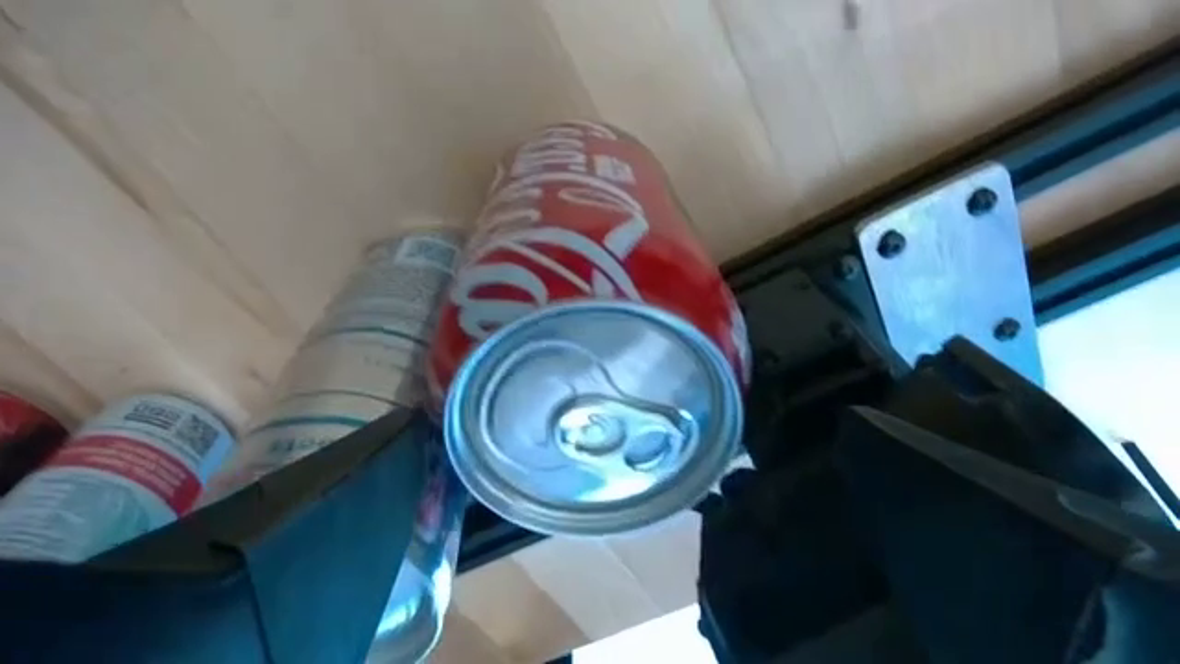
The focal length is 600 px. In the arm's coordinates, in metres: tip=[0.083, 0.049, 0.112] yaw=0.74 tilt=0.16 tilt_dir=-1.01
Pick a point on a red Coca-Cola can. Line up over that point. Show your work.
Red Coca-Cola can: at (589, 377)
Spot straight below the gripper: (644, 433)
Error right in the picture ≈ -0.010 m
Error up in the picture ≈ 0.012 m
Picture right, in the arm's axes = (cos(yaw), sin(yaw)) = (cos(0.74), sin(0.74)) = (0.738, 0.674)
Picture up, in the arm's axes = (-sin(yaw), cos(yaw)) = (-0.674, 0.738)
Move = error right * picture right + error up * picture up = -0.010 * (0.738, 0.674) + 0.012 * (-0.674, 0.738) = (-0.015, 0.002) m
Target = tip + move = (0.083, 0.049) + (-0.015, 0.002) = (0.068, 0.051) m
Length of the move = sqrt((-0.015)^2 + 0.002^2) = 0.015 m
Lined up before moving (within 0.02 m)? 0.015 < 0.02, so yes
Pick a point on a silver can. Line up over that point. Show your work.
Silver can: at (360, 351)
Spot straight below the gripper: (644, 433)
Error right in the picture ≈ -0.066 m
Error up in the picture ≈ -0.007 m (measured in the arm's xy plane; from this camera angle, the point appears above the landing spot)
Picture right, in the arm's axes = (cos(yaw), sin(yaw)) = (cos(0.74), sin(0.74)) = (0.738, 0.674)
Picture up, in the arm's axes = (-sin(yaw), cos(yaw)) = (-0.674, 0.738)
Move = error right * picture right + error up * picture up = -0.066 * (0.738, 0.674) + (-0.007) * (-0.674, 0.738) = (-0.044, -0.050) m
Target = tip + move = (0.083, 0.049) + (-0.044, -0.050) = (0.039, -0.001) m
Length of the move = sqrt((-0.044)^2 + (-0.050)^2) = 0.067 m
Lined up before moving (within 0.02 m)? 0.067 >= 0.02, so no
